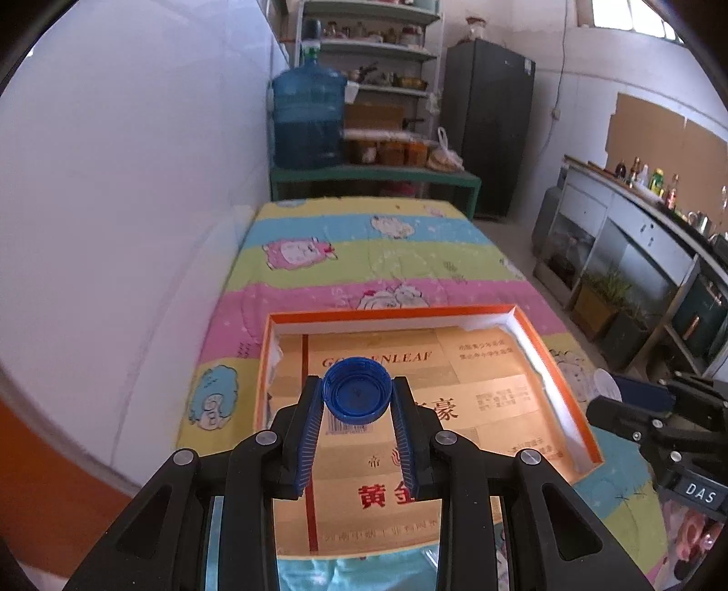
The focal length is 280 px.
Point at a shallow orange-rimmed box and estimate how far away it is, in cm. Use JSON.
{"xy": [473, 362], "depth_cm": 29.0}
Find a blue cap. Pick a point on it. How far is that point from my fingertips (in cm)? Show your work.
Where the fingertips would meet: pixel (358, 385), depth: about 13.1 cm
Blue cap: pixel (357, 384), depth: about 12.5 cm
Forward = object depth - fingertip depth = 12.5 - 13.1 = -0.6 cm
Right of the fingertips: about 0.0 cm
Down from the fingertips: about -0.2 cm
Total distance = sqrt(forward^2 + right^2 + down^2) = sqrt((-0.6)^2 + 0.0^2 + (-0.2)^2) = 0.6 cm
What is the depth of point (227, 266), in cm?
41.2
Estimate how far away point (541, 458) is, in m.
0.06
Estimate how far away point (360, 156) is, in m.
0.94
